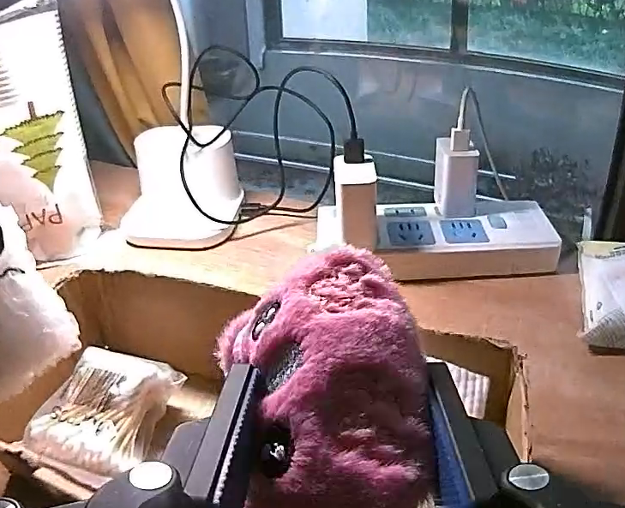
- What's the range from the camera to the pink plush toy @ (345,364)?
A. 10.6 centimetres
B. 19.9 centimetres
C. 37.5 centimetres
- A. 10.6 centimetres
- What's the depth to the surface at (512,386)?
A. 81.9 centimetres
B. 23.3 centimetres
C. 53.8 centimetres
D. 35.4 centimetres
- B. 23.3 centimetres
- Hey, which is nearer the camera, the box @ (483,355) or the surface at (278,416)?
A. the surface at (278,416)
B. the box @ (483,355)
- A. the surface at (278,416)
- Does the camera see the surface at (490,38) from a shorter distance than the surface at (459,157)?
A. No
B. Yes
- A. No
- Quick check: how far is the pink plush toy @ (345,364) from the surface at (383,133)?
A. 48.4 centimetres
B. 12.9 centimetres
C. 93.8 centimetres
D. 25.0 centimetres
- A. 48.4 centimetres
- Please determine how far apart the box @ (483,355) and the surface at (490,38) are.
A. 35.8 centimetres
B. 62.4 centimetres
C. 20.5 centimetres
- A. 35.8 centimetres
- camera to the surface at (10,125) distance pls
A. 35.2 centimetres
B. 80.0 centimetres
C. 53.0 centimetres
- A. 35.2 centimetres
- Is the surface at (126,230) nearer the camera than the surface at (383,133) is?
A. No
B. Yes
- B. Yes
